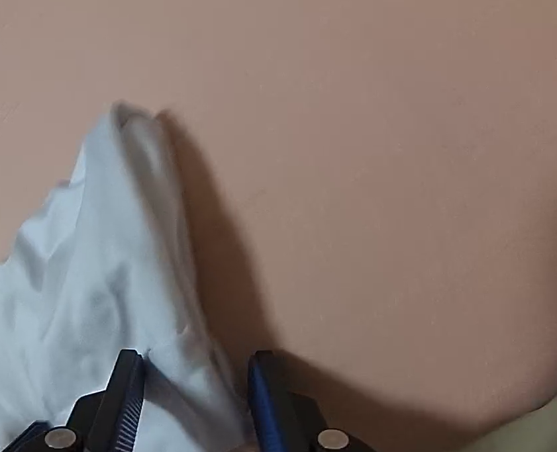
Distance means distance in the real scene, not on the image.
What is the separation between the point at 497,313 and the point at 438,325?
18mm

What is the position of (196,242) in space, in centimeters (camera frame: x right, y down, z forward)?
(-3.2, 0.6, 15.7)

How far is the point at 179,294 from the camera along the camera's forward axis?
0.13m

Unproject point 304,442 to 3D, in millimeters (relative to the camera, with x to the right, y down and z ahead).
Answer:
(7, 44, 76)

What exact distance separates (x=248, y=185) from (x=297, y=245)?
0.101 feet

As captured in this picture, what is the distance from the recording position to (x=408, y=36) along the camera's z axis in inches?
4.93

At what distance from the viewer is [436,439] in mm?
101

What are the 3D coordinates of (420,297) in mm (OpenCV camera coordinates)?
(41, 19, 112)

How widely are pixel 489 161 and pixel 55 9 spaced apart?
360 millimetres

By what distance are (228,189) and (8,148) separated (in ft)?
0.80

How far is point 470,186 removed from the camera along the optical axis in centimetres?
10.9

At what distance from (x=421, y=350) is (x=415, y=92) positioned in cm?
7.8

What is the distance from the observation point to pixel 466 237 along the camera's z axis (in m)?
0.11

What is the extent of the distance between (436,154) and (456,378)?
6.4cm

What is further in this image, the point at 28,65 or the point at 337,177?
the point at 28,65

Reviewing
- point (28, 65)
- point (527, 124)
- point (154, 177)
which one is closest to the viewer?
point (527, 124)

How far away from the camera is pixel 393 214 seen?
12.1 centimetres

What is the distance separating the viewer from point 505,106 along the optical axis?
4.19 inches

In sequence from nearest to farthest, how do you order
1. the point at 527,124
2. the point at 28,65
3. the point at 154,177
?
the point at 527,124 < the point at 154,177 < the point at 28,65

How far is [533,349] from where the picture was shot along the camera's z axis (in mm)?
92

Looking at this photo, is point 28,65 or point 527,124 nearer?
point 527,124

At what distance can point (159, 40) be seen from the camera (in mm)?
195

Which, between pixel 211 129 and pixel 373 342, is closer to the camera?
pixel 373 342
